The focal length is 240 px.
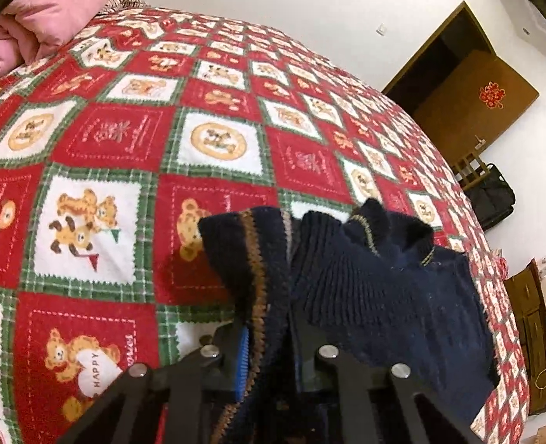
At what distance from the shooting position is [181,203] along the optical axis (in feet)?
0.509

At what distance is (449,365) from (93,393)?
0.293m

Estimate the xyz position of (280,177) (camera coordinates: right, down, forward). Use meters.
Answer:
(0.007, -0.040, 0.210)

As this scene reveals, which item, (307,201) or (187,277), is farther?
(307,201)

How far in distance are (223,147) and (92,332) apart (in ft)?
0.569

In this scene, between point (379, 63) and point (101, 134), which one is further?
point (379, 63)

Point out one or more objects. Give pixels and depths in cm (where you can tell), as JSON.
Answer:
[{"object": "brown door", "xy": [474, 97]}, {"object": "red bear-patterned bedspread", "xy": [102, 166], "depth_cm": 13.9}, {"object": "cluttered cabinet", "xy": [536, 331]}, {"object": "small navy knitted sweater", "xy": [374, 292], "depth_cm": 14.9}, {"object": "black bag", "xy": [490, 194]}]

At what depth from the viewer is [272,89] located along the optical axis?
0.345 meters

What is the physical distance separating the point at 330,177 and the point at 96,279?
0.768ft

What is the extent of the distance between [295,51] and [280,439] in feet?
3.134

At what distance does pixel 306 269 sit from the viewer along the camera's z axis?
0.130m

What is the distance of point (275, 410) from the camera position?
0.077 m

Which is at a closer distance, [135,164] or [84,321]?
[84,321]

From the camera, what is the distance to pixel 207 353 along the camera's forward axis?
0.071 metres

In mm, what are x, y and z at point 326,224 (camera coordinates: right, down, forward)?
(35, 2, 152)

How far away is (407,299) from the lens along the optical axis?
0.161 metres

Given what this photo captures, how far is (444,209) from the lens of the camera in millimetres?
447

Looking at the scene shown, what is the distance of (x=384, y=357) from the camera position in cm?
12.3
